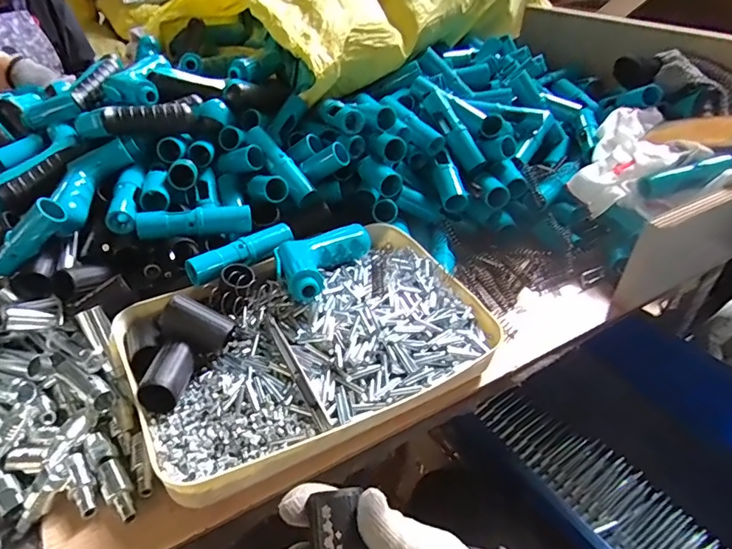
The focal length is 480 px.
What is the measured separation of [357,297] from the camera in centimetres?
47.0

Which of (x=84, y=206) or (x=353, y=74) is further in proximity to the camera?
(x=353, y=74)

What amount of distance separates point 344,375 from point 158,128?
0.373 m

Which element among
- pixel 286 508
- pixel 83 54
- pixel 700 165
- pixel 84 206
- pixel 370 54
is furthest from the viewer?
pixel 83 54

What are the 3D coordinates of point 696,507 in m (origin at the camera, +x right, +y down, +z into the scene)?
(0.527, 0.374, 0.817)

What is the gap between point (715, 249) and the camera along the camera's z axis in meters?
0.669

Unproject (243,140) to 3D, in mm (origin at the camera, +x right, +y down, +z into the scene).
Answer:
(-155, -168, 590)

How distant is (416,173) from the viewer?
65.9 cm

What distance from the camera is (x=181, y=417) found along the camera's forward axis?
1.257ft

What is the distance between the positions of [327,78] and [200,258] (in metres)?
0.288

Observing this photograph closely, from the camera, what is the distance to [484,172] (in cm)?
65.8

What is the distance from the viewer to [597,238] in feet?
2.027

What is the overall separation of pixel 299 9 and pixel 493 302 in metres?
0.468

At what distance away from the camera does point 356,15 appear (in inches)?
25.45

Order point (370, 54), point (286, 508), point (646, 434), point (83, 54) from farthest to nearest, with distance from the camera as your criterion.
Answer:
point (83, 54)
point (646, 434)
point (370, 54)
point (286, 508)

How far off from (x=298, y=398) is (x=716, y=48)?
29.35 inches

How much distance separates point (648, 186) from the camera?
589 mm

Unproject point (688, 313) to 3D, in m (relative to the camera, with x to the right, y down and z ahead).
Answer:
(0.498, 0.062, 0.791)

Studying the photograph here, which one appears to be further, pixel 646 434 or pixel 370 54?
pixel 646 434

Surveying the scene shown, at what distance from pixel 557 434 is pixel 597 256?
0.277 m

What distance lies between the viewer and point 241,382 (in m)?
0.406

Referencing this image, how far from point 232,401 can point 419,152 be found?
1.357 ft

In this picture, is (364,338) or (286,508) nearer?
(286,508)
